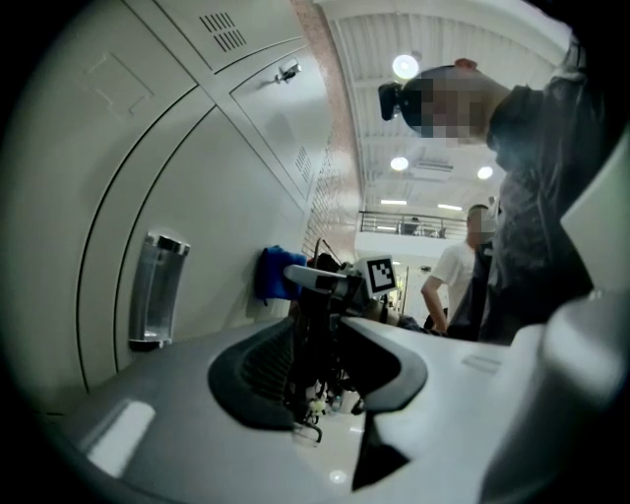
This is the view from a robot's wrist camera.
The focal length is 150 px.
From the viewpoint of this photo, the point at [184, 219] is 11 centimetres away.
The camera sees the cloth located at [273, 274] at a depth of 22 centimetres.
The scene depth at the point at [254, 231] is 20 centimetres.
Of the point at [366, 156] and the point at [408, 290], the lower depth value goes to the point at [408, 290].
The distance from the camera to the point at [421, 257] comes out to 361 centimetres.
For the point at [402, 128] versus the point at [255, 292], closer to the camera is the point at [255, 292].
